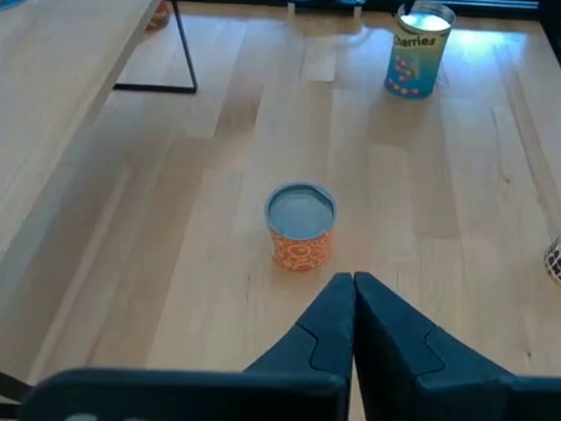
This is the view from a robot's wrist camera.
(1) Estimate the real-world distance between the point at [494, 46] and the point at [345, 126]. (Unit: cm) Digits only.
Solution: 30.1
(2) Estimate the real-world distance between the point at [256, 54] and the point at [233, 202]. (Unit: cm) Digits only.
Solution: 27.0
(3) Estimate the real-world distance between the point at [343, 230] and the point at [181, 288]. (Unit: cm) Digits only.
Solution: 17.0
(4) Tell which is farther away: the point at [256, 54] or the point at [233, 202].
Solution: point at [256, 54]
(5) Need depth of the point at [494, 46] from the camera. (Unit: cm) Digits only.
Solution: 61.5
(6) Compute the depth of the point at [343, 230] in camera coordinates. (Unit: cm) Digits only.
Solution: 43.0
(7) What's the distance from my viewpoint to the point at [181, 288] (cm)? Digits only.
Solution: 40.0
